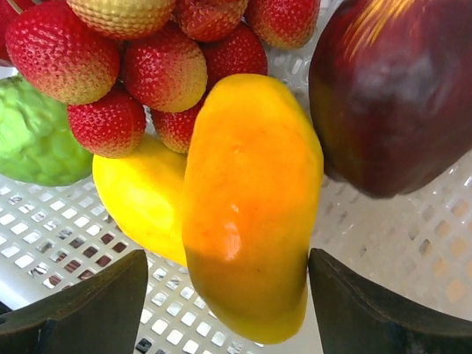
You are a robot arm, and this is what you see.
Operator: If the white perforated basket at x=441, y=245 were knocked straight sideways toward the farther of the photo's left and right edges, which edge would it head for, right or left?
Robot: left
Operator: Tapping the glossy dark purple fake fruit at x=413, y=78 on its left edge sends it which way, away from the centre or toward the centre of the image?
Robot: away from the centre
Operator: If someone wants the gripper to touch the glossy dark purple fake fruit at x=413, y=78, which way, right or left, should they move it in the camera's view?
Robot: right
